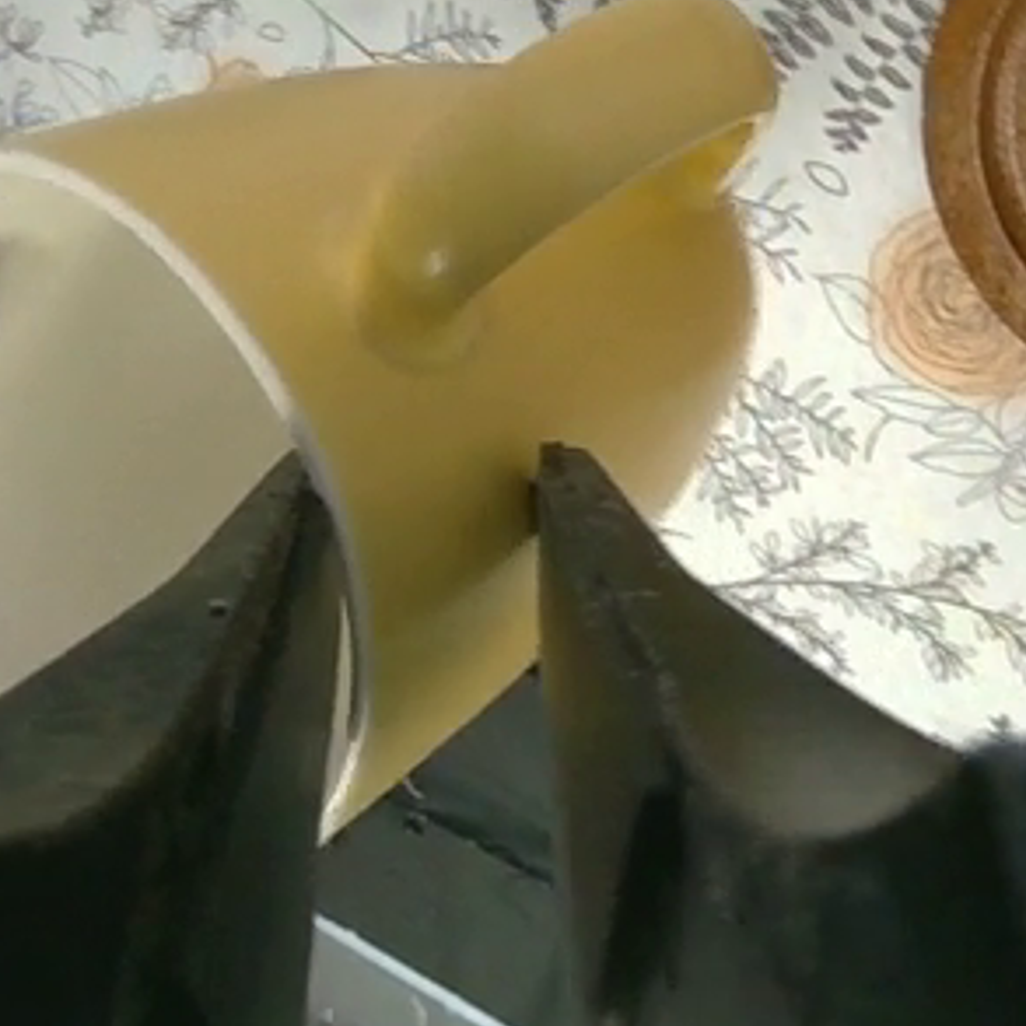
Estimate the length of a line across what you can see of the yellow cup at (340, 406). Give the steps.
Physical span ≈ 6.6 cm
Edge pixels: (266, 86), (421, 758)
Apparent span = √((421 - 266)² + (758 - 86)²) = 690 px
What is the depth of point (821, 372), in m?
0.309
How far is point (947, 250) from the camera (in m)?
0.287
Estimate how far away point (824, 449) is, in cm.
31.4
